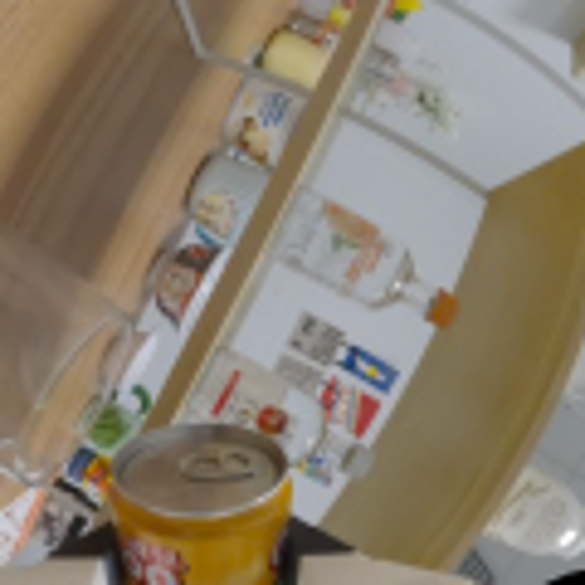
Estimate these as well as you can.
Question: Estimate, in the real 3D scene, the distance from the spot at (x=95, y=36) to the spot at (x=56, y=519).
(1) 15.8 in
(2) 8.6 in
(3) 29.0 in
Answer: 3

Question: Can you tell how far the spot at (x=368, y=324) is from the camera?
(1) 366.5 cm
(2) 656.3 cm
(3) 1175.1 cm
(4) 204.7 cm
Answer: 4

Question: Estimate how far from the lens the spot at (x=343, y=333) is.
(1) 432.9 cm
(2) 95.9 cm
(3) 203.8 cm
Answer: 3

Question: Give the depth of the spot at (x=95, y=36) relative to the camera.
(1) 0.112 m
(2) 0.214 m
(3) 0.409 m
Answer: 2

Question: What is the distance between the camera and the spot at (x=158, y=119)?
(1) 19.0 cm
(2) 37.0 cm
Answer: 2

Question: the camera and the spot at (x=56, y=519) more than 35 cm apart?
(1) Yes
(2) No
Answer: 1

